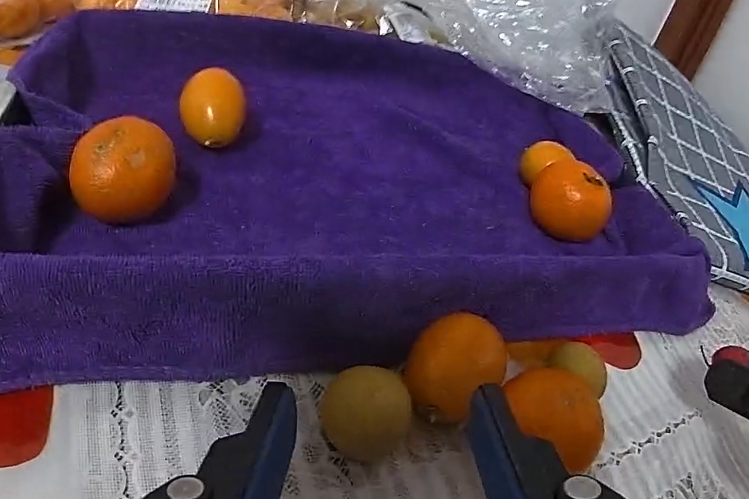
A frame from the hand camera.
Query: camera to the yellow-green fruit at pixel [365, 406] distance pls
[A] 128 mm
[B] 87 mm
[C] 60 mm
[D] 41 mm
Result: A
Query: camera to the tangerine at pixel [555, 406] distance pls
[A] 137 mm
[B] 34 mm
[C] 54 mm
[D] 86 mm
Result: A
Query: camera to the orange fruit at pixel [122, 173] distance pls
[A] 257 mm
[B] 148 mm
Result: B
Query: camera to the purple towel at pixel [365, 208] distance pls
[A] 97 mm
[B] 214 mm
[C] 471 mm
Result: B
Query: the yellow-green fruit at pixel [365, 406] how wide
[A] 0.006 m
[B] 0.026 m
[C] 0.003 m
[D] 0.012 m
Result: B
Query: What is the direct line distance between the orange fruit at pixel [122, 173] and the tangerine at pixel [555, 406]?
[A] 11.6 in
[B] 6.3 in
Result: B
